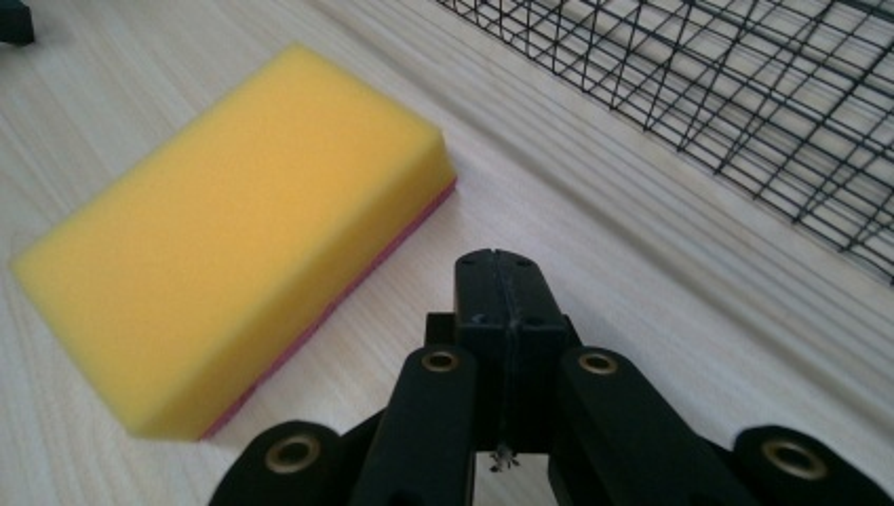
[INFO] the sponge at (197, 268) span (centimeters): 10.7
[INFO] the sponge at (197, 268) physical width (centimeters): 7.2
